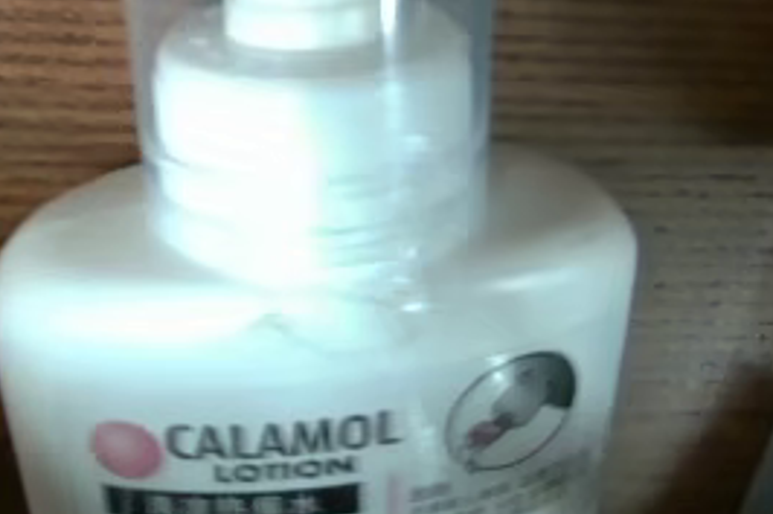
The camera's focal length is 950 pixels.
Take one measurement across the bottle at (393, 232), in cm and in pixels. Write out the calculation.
True span: about 6.0 cm
Endpoints: (15, 232), (632, 232)
Span in the image = 632 - 15 = 617 px
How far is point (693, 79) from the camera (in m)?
0.11
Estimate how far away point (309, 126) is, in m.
0.08
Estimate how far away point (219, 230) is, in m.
0.08
